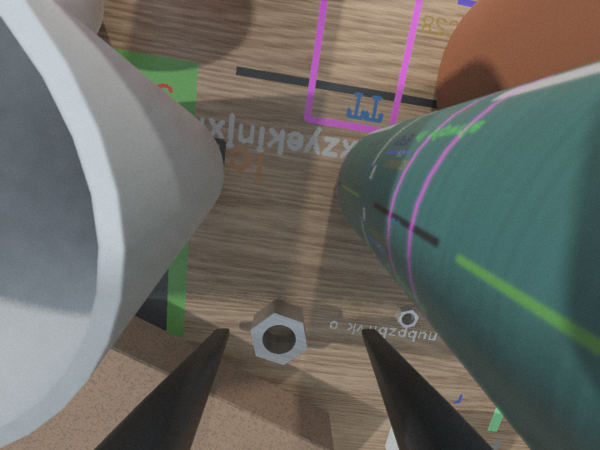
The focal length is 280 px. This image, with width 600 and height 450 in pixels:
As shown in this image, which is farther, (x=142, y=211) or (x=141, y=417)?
(x=141, y=417)

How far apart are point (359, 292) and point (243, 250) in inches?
2.51

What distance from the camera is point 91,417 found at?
0.131 m

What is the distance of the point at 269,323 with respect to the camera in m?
0.132

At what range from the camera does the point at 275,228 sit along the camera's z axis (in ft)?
0.442

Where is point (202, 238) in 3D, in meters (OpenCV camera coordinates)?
(-0.048, 0.007, 0.135)

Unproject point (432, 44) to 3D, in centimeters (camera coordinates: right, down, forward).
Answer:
(5.6, -7.6, 11.7)

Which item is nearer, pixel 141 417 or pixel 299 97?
pixel 141 417

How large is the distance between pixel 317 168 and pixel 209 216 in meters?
0.056

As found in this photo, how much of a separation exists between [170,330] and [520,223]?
0.162 meters

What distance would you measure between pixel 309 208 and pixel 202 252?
0.057m

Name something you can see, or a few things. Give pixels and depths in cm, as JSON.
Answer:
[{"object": "cup", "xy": [54, 207], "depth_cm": 9.8}, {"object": "box", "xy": [226, 417], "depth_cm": 13.3}, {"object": "nut", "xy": [276, 343], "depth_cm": 14.4}, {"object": "can", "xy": [499, 242], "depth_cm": 2.7}]

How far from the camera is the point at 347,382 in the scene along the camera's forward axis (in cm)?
15.8

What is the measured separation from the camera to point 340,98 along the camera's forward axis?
0.397 feet

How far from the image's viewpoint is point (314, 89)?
0.120 meters

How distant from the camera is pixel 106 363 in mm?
124

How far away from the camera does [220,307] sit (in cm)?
14.5

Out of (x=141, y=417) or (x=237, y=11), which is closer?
(x=141, y=417)
